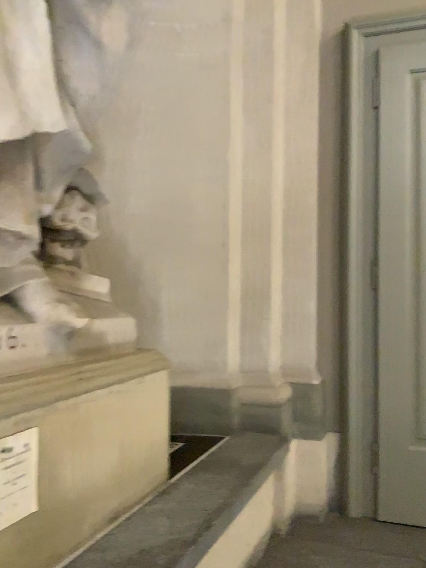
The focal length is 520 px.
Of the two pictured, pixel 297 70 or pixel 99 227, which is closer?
pixel 99 227

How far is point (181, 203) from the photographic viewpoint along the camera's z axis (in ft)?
8.94

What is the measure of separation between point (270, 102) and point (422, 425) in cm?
193

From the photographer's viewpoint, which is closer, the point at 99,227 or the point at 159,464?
the point at 159,464

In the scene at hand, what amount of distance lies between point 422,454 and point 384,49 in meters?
2.20

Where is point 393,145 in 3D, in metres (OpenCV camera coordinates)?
(0.98, -0.75, 2.77)

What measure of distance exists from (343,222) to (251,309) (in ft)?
2.37

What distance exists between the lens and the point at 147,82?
2731 millimetres

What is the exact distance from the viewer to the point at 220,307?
8.79 feet

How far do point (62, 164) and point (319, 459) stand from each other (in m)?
2.21

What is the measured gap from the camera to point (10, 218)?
119 cm

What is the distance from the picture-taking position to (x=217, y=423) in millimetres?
2671

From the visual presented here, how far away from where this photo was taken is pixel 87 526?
1511mm

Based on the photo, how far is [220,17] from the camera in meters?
2.75

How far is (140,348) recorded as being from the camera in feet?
8.58

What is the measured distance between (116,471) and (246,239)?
1.54 m

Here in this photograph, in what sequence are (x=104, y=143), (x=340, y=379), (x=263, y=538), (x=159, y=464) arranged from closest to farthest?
1. (x=159, y=464)
2. (x=263, y=538)
3. (x=104, y=143)
4. (x=340, y=379)

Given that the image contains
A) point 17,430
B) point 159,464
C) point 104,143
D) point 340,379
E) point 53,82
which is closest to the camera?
point 53,82

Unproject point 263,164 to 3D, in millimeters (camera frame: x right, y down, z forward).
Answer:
(283, -667, 2890)

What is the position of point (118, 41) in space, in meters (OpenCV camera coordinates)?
(-0.25, -0.65, 1.40)

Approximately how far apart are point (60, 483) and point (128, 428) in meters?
0.36

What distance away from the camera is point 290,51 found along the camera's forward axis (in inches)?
116

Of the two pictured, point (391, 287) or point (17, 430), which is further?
point (391, 287)
